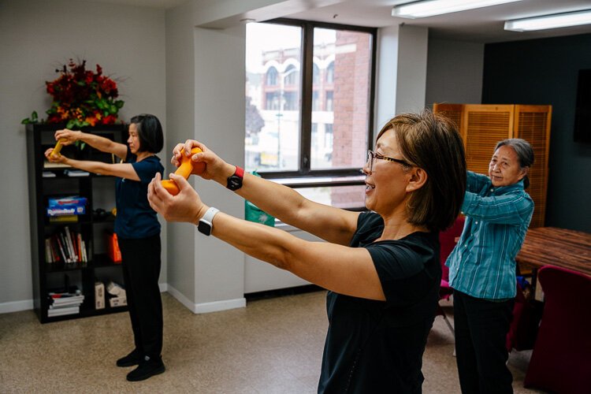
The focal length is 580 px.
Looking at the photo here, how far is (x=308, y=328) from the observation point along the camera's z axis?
464 cm

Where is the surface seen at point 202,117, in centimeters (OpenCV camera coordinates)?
(-75, -65, 471)

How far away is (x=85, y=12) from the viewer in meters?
4.83

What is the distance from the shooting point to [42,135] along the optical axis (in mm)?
4711

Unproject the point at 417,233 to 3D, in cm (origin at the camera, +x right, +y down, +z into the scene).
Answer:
(30, 9, 144)

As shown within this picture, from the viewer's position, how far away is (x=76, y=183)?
4.93 metres

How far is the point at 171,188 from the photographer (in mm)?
1325

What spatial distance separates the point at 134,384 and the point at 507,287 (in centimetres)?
232

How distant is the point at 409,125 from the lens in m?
1.46

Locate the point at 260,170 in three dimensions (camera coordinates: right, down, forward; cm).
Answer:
(-33, -25, 552)

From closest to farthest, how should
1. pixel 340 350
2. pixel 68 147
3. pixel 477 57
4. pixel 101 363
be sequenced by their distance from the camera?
pixel 340 350 < pixel 101 363 < pixel 68 147 < pixel 477 57

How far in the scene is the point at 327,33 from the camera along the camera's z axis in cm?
574

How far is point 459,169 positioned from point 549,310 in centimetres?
252

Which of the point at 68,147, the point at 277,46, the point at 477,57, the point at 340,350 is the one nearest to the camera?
the point at 340,350

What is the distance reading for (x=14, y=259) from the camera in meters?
4.80

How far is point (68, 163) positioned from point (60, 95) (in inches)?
33.4

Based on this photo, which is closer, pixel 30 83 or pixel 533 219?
pixel 30 83

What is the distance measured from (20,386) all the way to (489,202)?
2.95 metres

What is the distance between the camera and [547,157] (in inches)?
241

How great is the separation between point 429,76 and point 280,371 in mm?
3947

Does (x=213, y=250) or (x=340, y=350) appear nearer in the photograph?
(x=340, y=350)

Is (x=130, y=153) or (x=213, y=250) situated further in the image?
(x=213, y=250)

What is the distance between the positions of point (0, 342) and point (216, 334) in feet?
5.08
